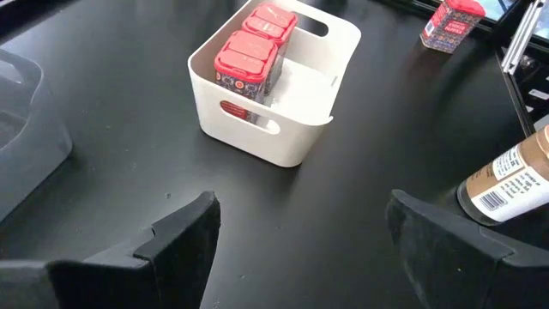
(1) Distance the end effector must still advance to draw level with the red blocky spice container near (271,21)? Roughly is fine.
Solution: Approx. 0.23 meters.
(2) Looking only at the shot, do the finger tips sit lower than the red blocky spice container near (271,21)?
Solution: Yes.
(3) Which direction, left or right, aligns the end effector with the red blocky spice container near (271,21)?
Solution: Left.
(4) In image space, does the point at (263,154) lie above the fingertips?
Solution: Yes.
